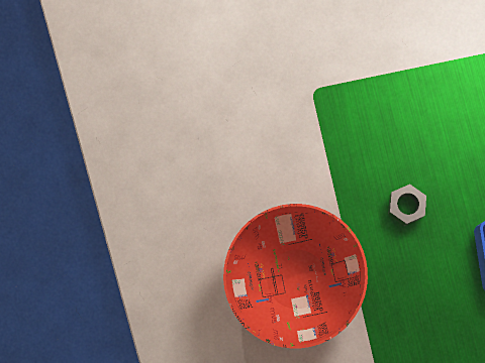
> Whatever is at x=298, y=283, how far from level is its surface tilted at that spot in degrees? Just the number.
0
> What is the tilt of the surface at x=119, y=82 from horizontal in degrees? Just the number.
0
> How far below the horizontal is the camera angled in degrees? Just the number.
77
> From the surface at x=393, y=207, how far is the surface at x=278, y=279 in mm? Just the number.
150
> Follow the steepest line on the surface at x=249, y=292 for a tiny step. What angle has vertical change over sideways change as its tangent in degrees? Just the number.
46
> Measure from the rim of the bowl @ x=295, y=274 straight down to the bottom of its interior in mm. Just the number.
65
